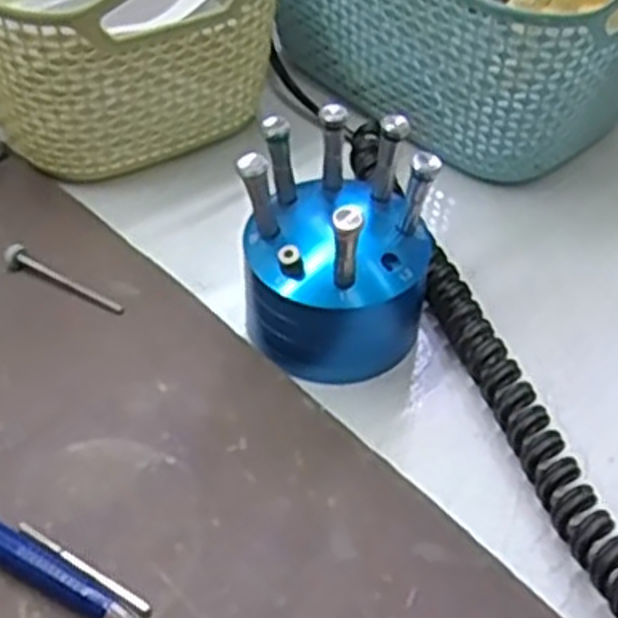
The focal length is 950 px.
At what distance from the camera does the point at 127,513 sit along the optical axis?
27.2 cm

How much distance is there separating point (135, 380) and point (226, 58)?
4.92 inches

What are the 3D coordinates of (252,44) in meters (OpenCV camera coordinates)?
(-0.021, -0.099, 0.353)

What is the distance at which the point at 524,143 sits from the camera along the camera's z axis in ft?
1.148

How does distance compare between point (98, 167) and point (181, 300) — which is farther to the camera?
point (98, 167)

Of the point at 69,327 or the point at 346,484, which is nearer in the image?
the point at 346,484

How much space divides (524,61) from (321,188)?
0.084 m

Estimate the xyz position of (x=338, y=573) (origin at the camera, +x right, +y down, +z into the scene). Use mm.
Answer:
(8, 70, 260)

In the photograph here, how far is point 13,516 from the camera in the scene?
0.269 metres

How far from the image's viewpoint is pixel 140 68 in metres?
0.328

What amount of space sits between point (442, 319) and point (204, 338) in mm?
79

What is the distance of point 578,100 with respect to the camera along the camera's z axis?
13.46 inches

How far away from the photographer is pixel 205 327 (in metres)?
0.313

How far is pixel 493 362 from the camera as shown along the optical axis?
0.301m

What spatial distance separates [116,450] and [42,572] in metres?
0.043

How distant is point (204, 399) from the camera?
29.6cm

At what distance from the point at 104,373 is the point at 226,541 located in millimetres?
70

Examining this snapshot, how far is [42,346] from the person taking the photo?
1.022ft

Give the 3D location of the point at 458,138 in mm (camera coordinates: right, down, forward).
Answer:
(58, -66, 362)

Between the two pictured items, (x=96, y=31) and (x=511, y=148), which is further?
(x=511, y=148)

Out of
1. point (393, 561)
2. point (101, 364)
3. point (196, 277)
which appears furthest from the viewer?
point (196, 277)

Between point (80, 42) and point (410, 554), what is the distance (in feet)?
0.622

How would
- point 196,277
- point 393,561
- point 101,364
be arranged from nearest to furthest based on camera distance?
point 393,561 → point 101,364 → point 196,277
